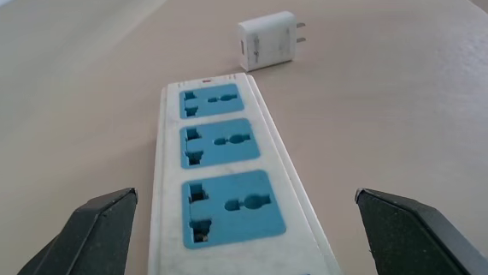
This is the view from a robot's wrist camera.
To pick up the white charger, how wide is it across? The span of the white charger from edge to edge is 4.6 centimeters.
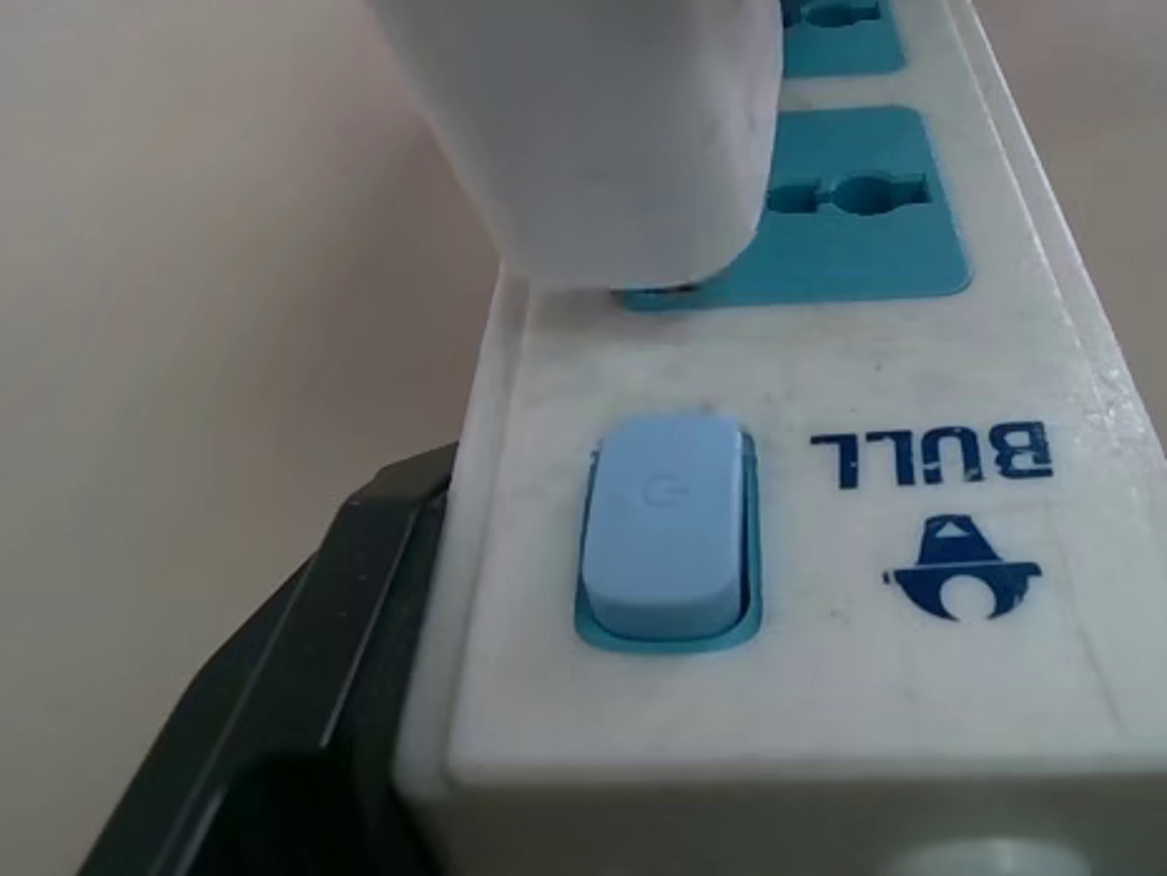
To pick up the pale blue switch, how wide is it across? The span of the pale blue switch from edge to edge is 1.1 centimeters.
